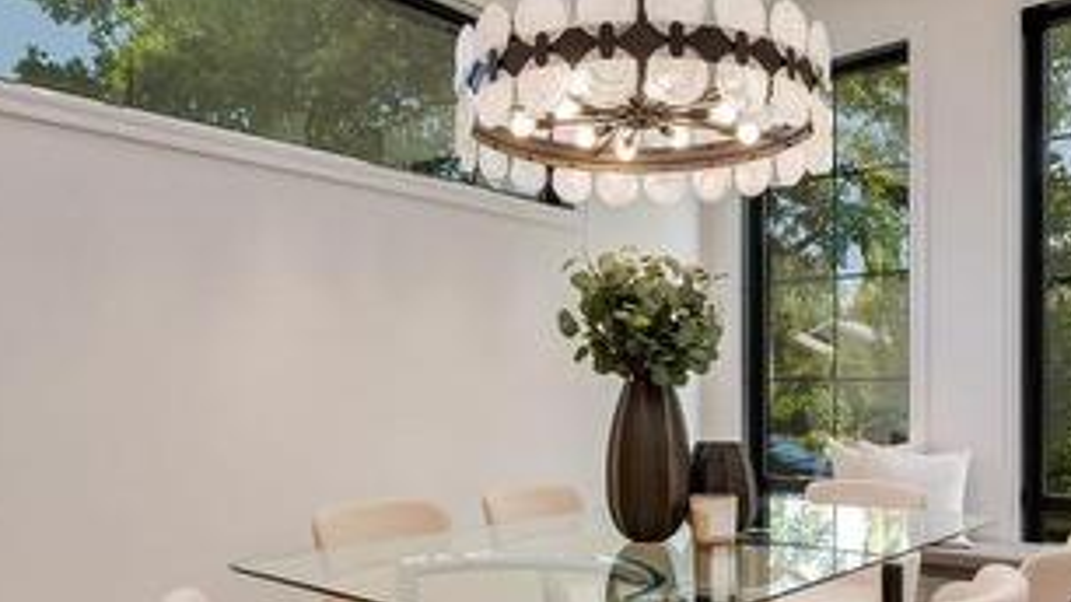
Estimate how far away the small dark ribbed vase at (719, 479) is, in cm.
270.1
